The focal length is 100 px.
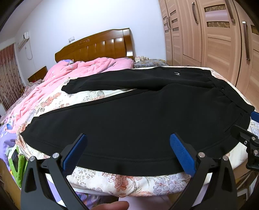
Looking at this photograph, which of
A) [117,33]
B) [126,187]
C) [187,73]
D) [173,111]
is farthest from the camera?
[117,33]

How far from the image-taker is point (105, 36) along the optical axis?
4.822ft

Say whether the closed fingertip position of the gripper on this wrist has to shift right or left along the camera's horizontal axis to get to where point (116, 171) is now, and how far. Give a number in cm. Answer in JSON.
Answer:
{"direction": "left", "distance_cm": 2.3}

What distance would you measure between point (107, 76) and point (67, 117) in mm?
293

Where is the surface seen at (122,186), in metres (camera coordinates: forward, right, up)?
(0.134, -0.013, -0.141)

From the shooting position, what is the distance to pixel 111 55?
1.595m

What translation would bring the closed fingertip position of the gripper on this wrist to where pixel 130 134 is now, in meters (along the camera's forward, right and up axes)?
(0.084, 0.003, -0.027)

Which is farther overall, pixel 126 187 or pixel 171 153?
pixel 171 153

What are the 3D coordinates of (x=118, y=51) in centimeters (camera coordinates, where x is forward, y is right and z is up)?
(156.1, -18.0, 96.3)

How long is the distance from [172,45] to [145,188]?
160.1 cm

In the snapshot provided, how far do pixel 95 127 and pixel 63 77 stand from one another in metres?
1.210

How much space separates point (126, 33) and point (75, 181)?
192.1 centimetres

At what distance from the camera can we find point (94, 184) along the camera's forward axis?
138 millimetres

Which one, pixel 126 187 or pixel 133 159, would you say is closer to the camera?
pixel 126 187

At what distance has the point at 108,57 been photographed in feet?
5.290

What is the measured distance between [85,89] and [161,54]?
1.739 m

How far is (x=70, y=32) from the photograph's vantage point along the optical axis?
144.9 centimetres

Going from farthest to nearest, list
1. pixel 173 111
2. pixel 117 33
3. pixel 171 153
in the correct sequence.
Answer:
pixel 117 33 → pixel 173 111 → pixel 171 153

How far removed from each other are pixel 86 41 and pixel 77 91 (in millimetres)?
1698

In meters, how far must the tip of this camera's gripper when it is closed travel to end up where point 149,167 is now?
0.086

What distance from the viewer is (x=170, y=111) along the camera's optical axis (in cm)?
23.7

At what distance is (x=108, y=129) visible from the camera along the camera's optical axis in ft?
0.773

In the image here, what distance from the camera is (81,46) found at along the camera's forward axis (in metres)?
1.576

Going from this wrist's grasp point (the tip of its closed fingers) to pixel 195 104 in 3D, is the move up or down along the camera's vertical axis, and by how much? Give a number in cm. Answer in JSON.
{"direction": "up", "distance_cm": 4.2}

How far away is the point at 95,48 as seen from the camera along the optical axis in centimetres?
156.6

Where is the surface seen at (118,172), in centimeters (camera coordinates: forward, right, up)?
(15.8, -2.1, -12.4)

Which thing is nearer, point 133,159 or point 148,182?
point 148,182
